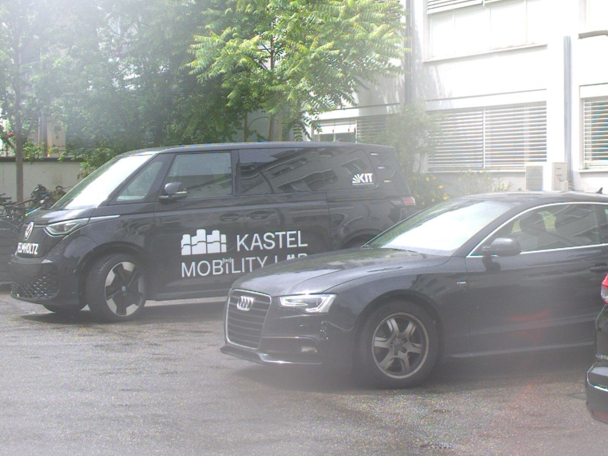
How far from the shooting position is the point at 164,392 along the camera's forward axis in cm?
1065

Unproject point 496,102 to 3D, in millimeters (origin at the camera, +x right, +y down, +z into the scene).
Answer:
(3597, -2327, 27964)

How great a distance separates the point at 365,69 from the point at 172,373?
15443 millimetres

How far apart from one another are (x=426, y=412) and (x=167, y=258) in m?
6.69

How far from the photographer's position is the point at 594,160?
25340 mm

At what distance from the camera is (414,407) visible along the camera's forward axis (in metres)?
10.1

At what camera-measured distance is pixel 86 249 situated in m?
15.6

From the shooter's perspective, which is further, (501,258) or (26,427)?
(501,258)

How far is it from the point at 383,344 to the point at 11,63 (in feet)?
58.2

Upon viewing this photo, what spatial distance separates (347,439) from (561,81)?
1807cm

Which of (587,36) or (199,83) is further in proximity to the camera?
(199,83)

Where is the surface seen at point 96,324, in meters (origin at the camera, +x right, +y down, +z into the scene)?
(-2.19, 1.01, 15.76)

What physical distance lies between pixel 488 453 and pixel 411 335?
2138 mm

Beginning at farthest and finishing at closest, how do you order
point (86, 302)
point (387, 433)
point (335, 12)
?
point (335, 12)
point (86, 302)
point (387, 433)

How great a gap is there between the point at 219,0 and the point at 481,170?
235 inches

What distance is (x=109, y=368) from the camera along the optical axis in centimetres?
1195

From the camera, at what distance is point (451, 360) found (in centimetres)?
1095

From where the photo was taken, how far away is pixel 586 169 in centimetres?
2545

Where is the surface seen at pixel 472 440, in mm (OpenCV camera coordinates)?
(1018, 1270, 9063)

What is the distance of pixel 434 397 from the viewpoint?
35.2ft

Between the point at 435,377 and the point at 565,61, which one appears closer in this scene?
the point at 435,377

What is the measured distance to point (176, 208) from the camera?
16080 millimetres

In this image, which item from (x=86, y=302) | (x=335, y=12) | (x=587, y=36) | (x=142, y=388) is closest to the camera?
(x=142, y=388)
